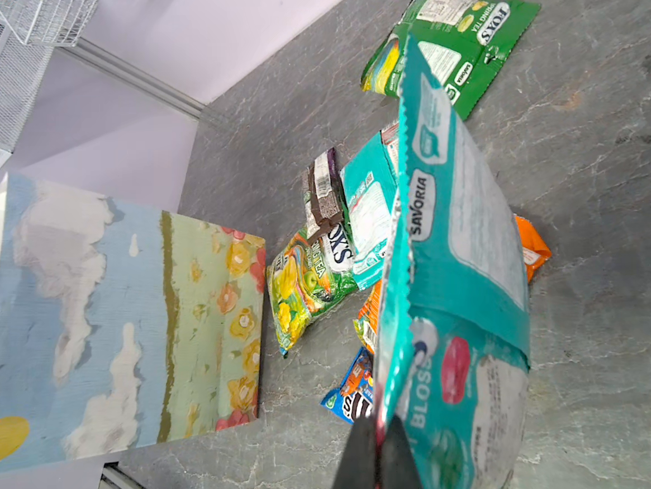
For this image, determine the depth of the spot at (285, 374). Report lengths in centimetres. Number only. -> 46
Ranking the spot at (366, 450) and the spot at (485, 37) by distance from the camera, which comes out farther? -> spot at (485, 37)
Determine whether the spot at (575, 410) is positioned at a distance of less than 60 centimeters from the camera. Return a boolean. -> True
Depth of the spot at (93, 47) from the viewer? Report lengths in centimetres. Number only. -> 83
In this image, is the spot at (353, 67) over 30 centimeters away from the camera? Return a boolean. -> True
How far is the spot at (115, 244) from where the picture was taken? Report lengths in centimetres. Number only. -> 38
